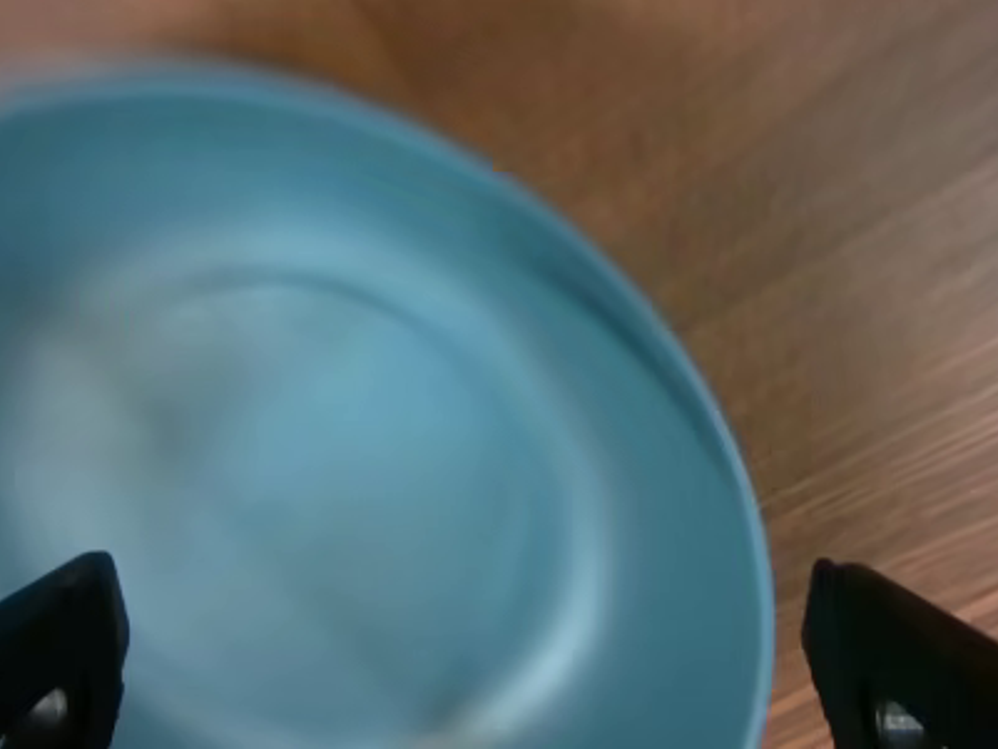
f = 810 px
hand lateral shift for the light blue bowl at column 185, row 329: 0.066 metres left.
end effector to the light blue bowl at column 185, row 329 axial: 0.086 metres.
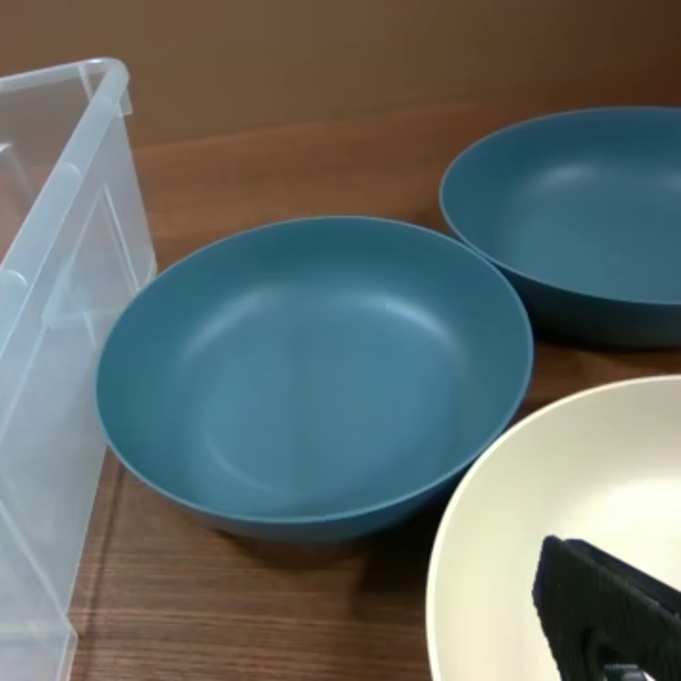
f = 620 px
hand lateral shift for the dark blue bowl at column 316, row 358: 0.030 metres right.
end effector to the dark blue bowl at column 316, row 358 axial: 0.230 metres.
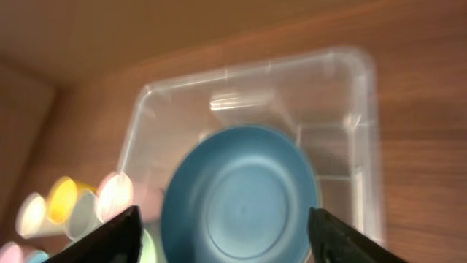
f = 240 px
hand lateral shift for the container at column 284, row 103: 0.062 metres right.
end effector to the dark blue bowl at column 242, row 194 axial: 0.193 metres.
